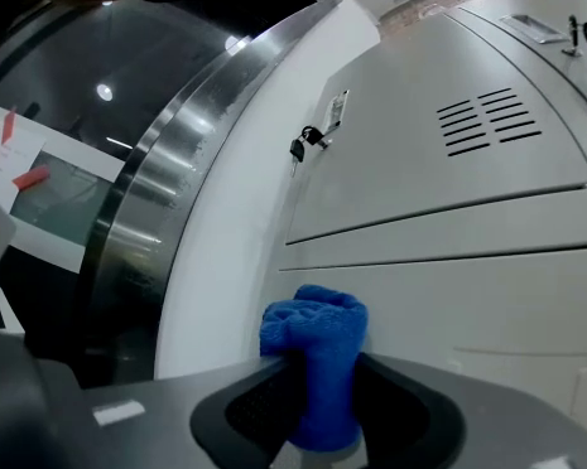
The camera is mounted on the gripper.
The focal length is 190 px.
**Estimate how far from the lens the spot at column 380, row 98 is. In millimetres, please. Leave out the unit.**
195

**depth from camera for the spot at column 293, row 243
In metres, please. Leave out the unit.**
0.213

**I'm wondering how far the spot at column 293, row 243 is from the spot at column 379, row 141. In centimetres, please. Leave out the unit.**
13.7

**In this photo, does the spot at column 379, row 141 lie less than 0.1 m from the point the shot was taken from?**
No

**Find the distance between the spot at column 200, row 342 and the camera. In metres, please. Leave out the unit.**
0.213

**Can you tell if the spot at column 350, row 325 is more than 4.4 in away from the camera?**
No

